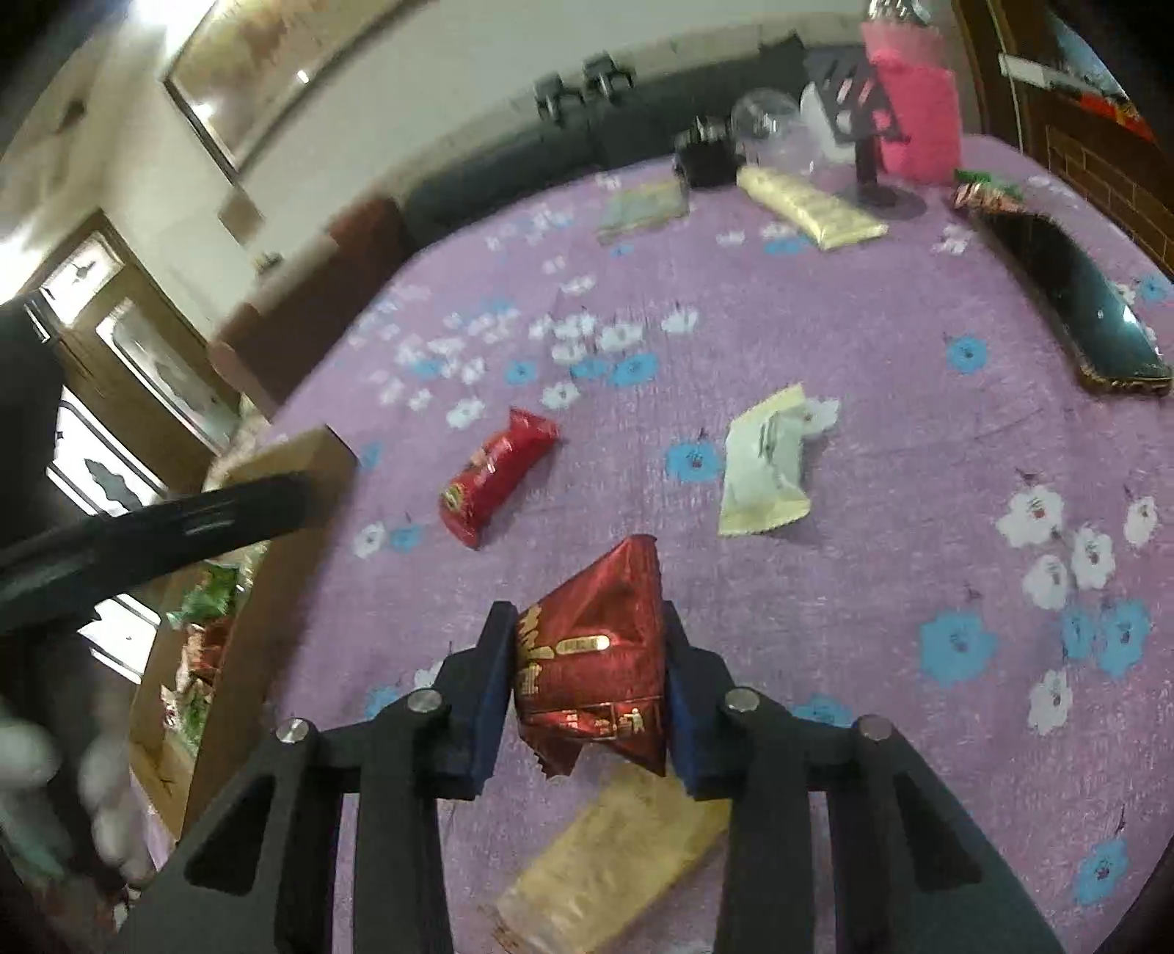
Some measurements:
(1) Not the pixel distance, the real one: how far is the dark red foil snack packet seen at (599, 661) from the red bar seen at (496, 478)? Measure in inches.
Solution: Going straight from the dark red foil snack packet seen at (599, 661) to the red bar seen at (496, 478) covers 4.6 in.
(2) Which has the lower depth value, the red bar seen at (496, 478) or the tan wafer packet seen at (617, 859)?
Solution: Out of the red bar seen at (496, 478) and the tan wafer packet seen at (617, 859), closest to the camera is the tan wafer packet.
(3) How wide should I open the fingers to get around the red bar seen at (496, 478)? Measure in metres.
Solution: The estimated width of the red bar seen at (496, 478) is 0.024 m.
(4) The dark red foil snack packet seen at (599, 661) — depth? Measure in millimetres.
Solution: The camera sees the dark red foil snack packet seen at (599, 661) at a depth of 91 mm.
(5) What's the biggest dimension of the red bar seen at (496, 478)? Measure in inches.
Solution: A ruler laid along the red bar seen at (496, 478) would read about 2.6 in.
